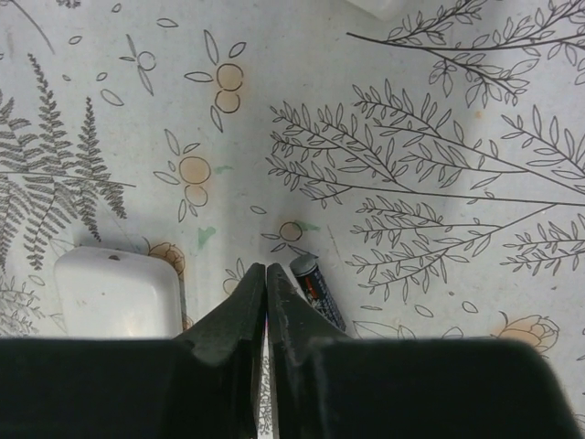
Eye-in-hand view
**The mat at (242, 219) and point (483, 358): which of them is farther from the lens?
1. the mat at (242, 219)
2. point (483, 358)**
1. the mat at (242, 219)

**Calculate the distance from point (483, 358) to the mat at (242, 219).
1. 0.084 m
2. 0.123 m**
2. 0.123 m

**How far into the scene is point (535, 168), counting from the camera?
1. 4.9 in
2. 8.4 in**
1. 4.9 in

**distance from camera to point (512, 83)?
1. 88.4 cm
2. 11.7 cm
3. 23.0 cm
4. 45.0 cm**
2. 11.7 cm

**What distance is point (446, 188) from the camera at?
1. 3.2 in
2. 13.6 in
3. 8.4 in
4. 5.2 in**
4. 5.2 in

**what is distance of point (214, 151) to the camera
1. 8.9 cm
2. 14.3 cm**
2. 14.3 cm

